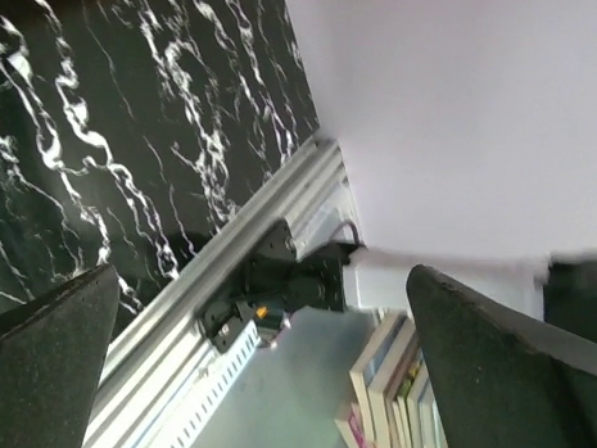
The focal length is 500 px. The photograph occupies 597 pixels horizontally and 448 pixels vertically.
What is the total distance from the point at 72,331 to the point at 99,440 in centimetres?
41.3

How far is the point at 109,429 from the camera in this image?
18.48 inches

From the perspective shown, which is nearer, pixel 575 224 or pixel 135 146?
pixel 135 146

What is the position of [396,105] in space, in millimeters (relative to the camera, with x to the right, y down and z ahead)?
(147, -179, 756)

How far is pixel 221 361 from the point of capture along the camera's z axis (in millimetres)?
605

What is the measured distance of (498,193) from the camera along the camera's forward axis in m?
0.774

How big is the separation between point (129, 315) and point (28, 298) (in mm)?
108

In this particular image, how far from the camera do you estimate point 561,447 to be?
75mm

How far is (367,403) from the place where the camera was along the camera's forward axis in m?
0.848

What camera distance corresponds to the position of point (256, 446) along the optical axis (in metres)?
0.672

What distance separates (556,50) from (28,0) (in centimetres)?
58.8

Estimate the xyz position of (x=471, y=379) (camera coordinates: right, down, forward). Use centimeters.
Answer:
(3.6, 3.2, 10.6)

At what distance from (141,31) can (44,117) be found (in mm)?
145

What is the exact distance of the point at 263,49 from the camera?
2.175ft

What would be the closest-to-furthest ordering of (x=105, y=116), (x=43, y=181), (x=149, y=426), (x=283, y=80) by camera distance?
(x=43, y=181) → (x=105, y=116) → (x=149, y=426) → (x=283, y=80)

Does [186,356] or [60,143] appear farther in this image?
[186,356]

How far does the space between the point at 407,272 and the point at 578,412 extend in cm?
44.7

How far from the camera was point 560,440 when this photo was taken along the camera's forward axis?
7.5 centimetres

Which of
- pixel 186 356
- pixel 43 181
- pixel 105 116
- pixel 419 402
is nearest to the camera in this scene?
pixel 43 181

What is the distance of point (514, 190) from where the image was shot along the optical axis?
0.761 m

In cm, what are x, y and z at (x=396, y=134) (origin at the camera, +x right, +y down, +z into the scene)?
(15.2, -14.1, 78.6)

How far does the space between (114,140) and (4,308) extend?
0.176 metres

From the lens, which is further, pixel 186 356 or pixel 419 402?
pixel 419 402
